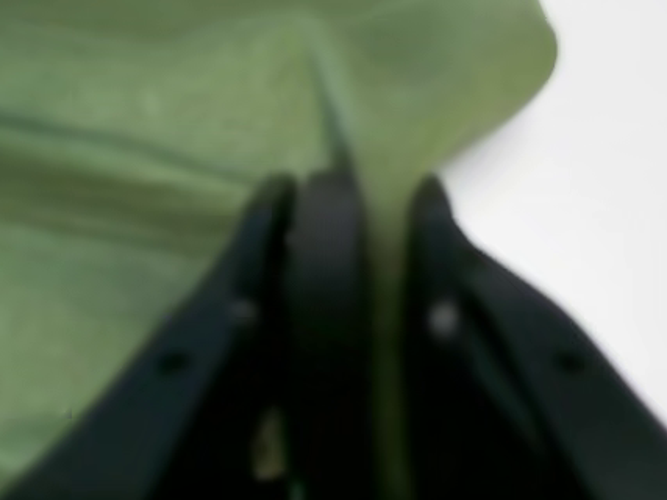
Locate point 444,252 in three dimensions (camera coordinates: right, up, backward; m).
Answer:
(0.014, 0.000, -0.103)

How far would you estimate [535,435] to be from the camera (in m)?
0.077

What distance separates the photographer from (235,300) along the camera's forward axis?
0.095m

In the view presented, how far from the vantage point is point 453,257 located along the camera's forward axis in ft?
0.334

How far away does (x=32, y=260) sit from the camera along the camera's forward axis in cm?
14.5

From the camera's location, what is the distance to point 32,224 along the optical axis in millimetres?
146

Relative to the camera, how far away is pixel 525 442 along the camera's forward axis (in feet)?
0.253

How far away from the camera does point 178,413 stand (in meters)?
0.078

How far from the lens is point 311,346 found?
0.311ft

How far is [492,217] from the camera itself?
0.586 ft
